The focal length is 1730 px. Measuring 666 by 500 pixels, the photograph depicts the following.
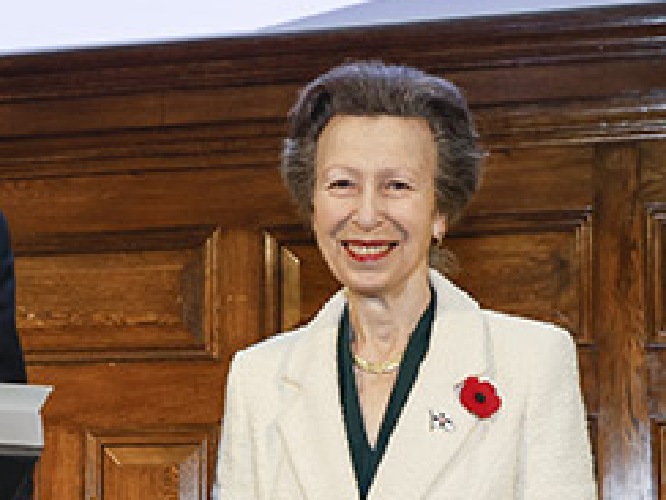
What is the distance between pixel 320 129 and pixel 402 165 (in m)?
0.13

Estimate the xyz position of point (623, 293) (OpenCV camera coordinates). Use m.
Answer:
(0.64, 0.10, 3.86)

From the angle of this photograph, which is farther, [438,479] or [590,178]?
[590,178]

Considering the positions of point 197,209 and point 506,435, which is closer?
point 506,435

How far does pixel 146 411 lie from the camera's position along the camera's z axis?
13.2ft

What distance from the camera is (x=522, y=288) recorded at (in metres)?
3.92

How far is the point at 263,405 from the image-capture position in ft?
6.61

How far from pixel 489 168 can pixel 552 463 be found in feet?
6.82

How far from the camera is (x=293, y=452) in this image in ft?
6.42

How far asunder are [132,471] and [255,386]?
2.05m

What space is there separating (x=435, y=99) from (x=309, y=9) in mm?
1908

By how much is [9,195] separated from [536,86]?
130cm

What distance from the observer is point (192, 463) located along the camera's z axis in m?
3.99

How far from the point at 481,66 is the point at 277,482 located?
2.10 metres

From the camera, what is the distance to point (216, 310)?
4.02 meters

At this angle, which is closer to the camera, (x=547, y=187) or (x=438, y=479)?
(x=438, y=479)

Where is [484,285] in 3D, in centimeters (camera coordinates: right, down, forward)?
(34, 8, 393)

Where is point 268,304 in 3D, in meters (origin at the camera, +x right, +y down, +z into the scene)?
(-0.15, 0.13, 3.98)

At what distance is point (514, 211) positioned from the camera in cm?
394

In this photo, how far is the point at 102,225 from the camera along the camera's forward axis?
414 centimetres

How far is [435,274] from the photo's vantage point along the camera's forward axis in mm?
2113
